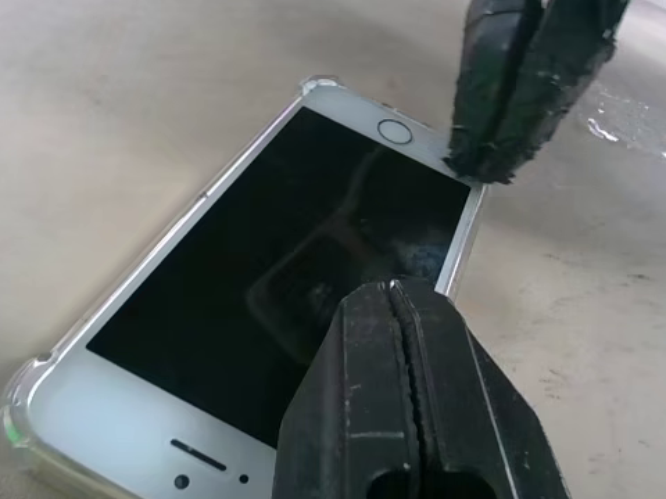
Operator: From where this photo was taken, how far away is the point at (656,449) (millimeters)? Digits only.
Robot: 112
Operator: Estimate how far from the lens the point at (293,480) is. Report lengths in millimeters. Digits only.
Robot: 60
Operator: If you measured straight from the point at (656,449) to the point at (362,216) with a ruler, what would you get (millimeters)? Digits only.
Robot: 82
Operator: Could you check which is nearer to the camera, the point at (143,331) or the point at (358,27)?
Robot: point at (143,331)
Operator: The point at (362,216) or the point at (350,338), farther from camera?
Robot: point at (362,216)
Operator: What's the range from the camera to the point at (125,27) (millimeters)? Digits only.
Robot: 166
